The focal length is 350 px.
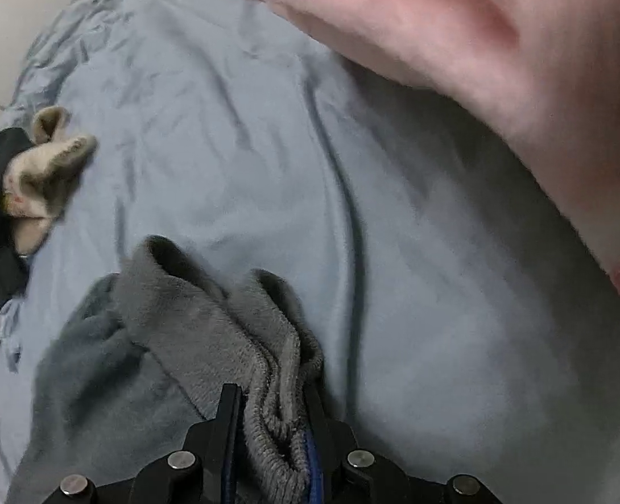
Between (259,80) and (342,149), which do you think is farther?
(259,80)

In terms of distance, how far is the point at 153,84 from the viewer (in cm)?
22.1

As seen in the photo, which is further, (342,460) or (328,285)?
(328,285)

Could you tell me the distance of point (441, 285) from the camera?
0.431 feet

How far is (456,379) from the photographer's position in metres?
0.12

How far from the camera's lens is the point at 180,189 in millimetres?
195

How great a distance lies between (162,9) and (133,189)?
0.20m

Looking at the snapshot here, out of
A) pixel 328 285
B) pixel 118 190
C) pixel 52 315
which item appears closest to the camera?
pixel 328 285

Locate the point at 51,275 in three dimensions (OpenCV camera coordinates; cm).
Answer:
(-27.3, 1.6, 29.8)

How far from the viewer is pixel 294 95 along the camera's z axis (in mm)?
177

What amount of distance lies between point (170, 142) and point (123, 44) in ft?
1.12

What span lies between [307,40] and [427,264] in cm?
14.8

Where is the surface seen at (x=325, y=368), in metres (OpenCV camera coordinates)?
(0.007, 0.047, 0.137)

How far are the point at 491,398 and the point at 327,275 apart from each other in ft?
0.28

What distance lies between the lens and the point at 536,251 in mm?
117

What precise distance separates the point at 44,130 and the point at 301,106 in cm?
49.1

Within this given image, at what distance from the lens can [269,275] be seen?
0.515 feet

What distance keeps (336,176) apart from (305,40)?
0.10 metres

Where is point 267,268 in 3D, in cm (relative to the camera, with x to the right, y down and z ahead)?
(-2.0, 0.8, 16.3)

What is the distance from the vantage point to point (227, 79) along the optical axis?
0.676 ft

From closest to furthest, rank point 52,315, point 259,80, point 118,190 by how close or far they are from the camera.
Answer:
point 259,80
point 118,190
point 52,315

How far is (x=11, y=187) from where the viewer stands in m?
0.32
